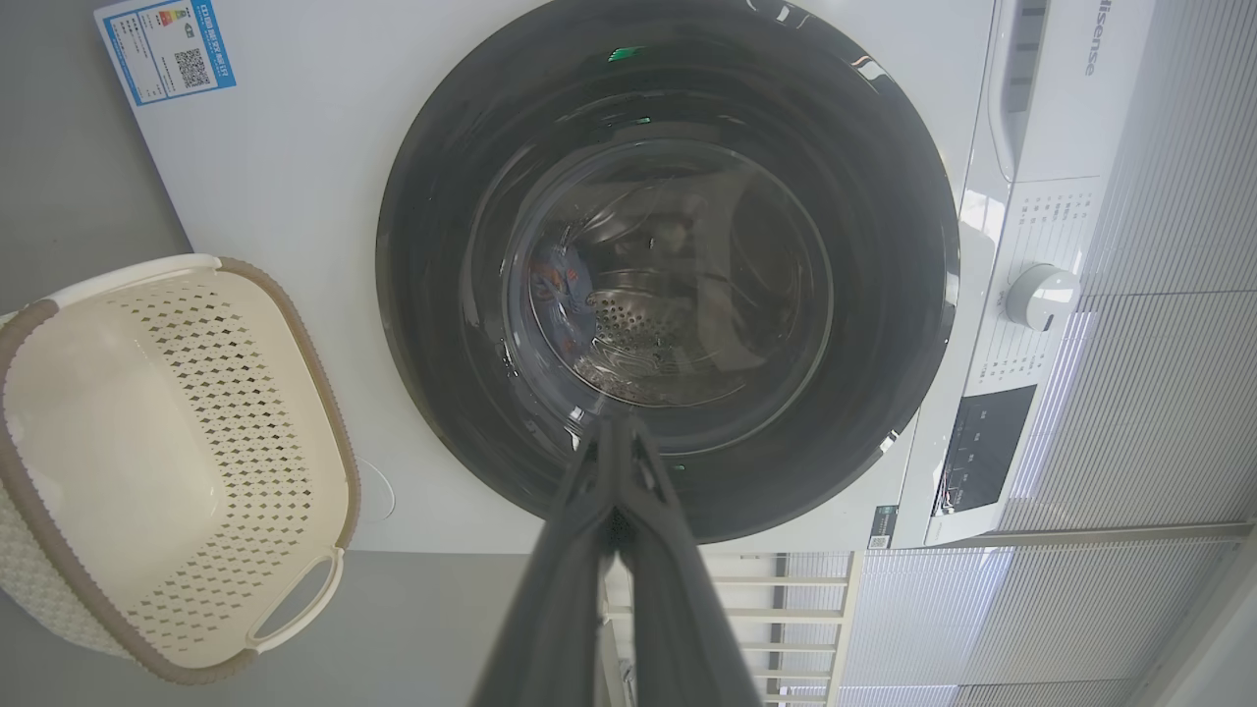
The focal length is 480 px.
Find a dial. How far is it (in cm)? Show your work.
Pixel: (1041, 295)
Endpoints: (1028, 326), (1053, 265)
Size in pixels = √((1053 - 1028)² + (326 - 265)²) = 66 px
True size ≈ 5.4 cm
Depth = focal length · true size / size in pixels = 480 · 5.4 / 66 = 39.3 cm
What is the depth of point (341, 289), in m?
0.45
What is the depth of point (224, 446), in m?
0.47
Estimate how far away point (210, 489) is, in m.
0.47
